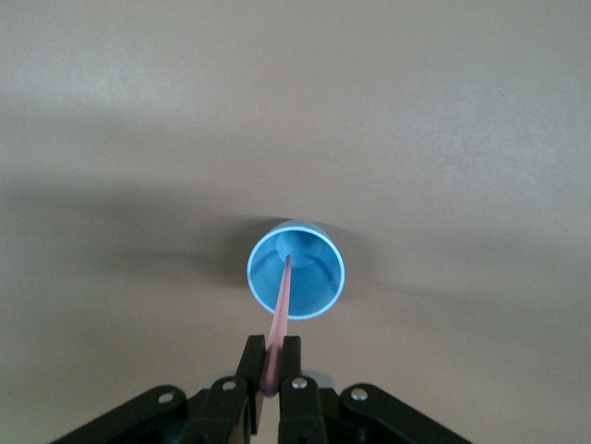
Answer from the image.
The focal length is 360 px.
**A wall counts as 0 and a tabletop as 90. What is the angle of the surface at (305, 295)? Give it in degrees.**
7 deg

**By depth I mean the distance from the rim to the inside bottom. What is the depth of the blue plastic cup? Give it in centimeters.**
10.3 centimeters

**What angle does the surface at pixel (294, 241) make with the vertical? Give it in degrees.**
89 deg

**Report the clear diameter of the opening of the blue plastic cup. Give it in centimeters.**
7.3 centimeters

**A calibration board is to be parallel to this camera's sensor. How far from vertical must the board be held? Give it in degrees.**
80 deg

